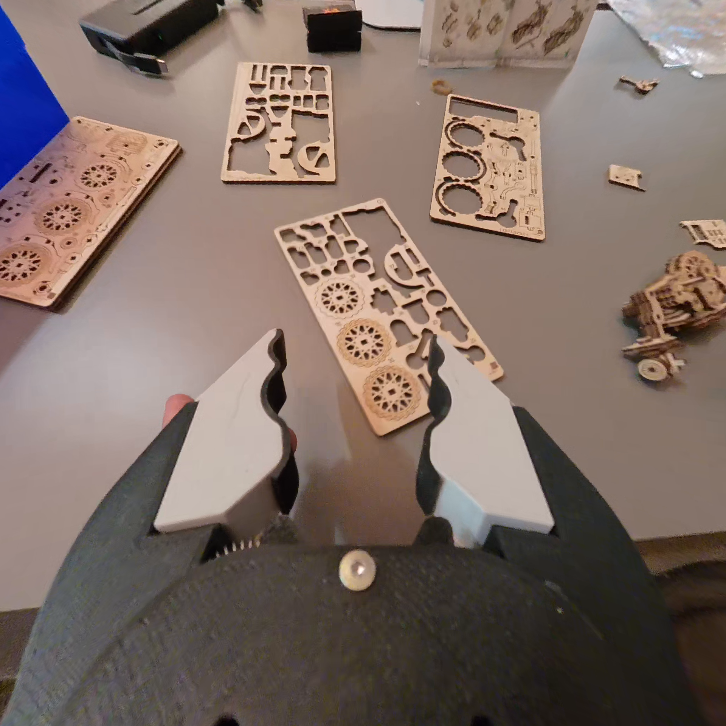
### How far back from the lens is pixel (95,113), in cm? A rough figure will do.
I'd say 26 centimetres.

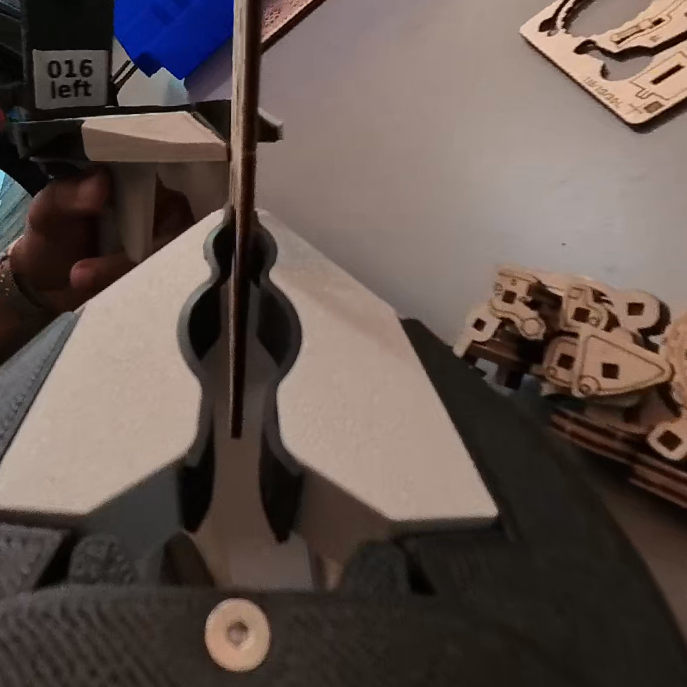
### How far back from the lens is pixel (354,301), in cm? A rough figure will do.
I'd say 10 centimetres.

